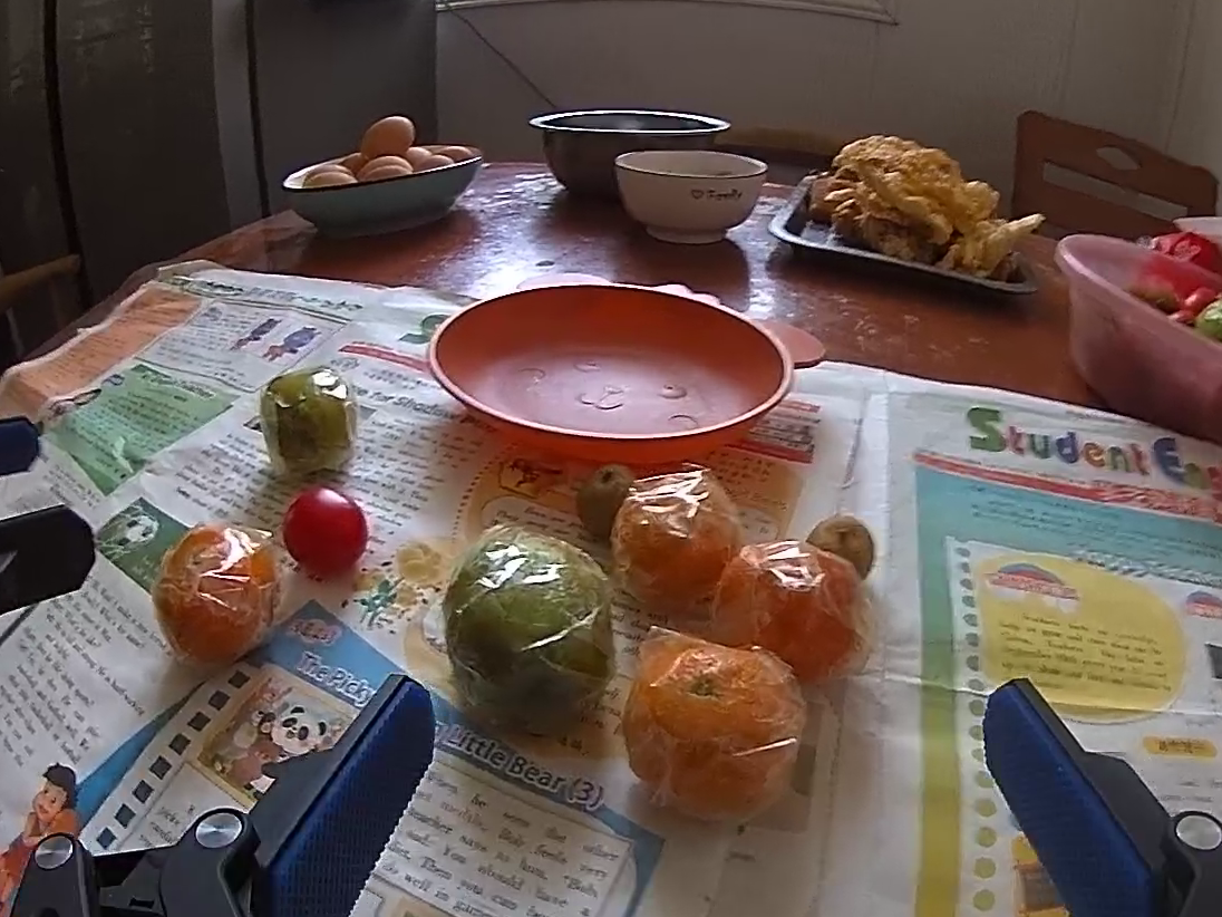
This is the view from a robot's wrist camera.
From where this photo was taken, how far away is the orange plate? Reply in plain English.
Judging by eye, the orange plate is 0.305 meters from the camera.
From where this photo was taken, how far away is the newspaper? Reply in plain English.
Judging by eye, the newspaper is 0.243 meters from the camera.
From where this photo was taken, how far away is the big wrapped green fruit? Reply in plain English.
Judging by eye, the big wrapped green fruit is 0.147 meters from the camera.
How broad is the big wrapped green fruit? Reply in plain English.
The width across the big wrapped green fruit works out to 0.041 meters.
